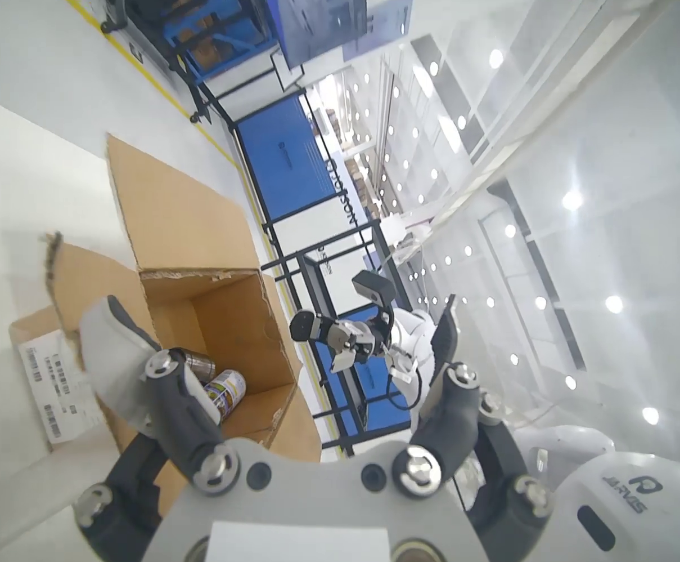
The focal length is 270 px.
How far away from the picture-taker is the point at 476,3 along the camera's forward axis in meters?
3.185

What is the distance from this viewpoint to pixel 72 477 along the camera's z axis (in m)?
0.199

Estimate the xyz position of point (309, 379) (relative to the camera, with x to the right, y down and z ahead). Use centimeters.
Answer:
(-35.5, 115.1, 311.4)

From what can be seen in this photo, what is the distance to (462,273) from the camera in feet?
19.115

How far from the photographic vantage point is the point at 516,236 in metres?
5.046

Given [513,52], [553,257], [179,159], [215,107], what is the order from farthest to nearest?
[553,257] → [513,52] → [215,107] → [179,159]

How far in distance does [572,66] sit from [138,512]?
5731 mm

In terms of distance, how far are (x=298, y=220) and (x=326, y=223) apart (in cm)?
36.2

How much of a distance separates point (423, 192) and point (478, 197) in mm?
1044

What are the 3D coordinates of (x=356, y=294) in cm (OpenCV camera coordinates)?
(20.0, 16.7, 327.8)

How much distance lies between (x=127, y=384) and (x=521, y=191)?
564.6cm

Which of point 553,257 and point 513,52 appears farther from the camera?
point 553,257

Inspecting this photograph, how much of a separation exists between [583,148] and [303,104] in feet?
13.769

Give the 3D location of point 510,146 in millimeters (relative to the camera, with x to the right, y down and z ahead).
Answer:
(2678, -2108, 4321)

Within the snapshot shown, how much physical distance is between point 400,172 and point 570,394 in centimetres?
517.6

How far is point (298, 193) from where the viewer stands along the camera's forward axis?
3.397 meters

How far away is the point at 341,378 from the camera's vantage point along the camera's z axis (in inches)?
42.23

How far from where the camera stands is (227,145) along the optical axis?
3191 millimetres

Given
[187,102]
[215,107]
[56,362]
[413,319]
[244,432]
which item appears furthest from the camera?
[215,107]

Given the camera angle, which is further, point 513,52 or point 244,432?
point 513,52

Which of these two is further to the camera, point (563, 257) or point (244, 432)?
point (563, 257)

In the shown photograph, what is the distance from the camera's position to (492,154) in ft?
14.195

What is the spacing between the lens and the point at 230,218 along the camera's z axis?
420mm
